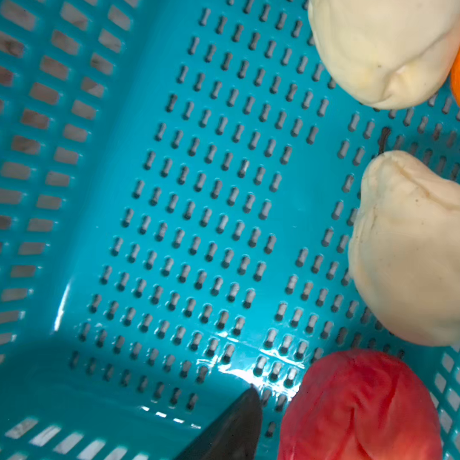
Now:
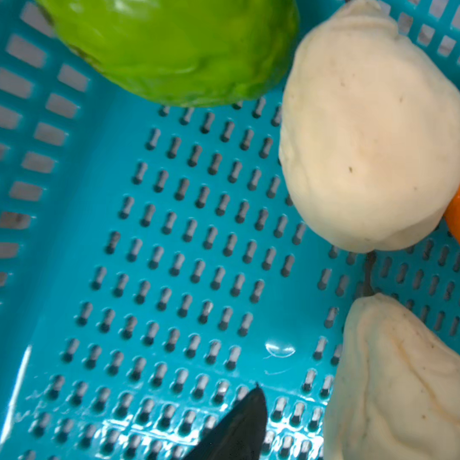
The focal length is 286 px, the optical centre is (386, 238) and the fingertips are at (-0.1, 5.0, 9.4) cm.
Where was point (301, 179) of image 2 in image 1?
[324, 10]
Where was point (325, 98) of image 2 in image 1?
out of view
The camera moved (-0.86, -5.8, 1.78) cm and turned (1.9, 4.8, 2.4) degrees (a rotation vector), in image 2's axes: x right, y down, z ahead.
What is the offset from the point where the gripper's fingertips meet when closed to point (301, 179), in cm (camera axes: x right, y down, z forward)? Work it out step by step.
Match in image 1: (324, 10)
Lens distortion: small, but non-square pixels can throw off triangulation
Depth by eye ≈ 8.9 cm
Right of the camera = (x - centre x) × depth / focal length = (301 - 386) × 8.9 / 286 = -2.6 cm
Down from the camera = (y - centre y) × depth / focal length = (179 - 238) × 8.9 / 286 = -1.8 cm
From the fingertips = (right, down, depth) - fingertips = (-2.6, -1.8, 8.9) - (-0.1, 5.0, 9.4) = (-2.5, -6.8, -0.5) cm
Is that point where the fingertips would close? no
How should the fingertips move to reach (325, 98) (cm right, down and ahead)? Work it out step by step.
Match in image 1: out of view, so can't triangulate
Depth by eye ≈ 7.9 cm
Right of the camera ≈ -1.7 cm
Down from the camera ≈ -3.6 cm
From the fingertips = (right, down, depth) - fingertips = (-1.7, -3.6, 7.9) - (-0.1, 5.0, 9.4) = (-1.6, -8.6, -1.5) cm
Is that point where the fingertips would close? no
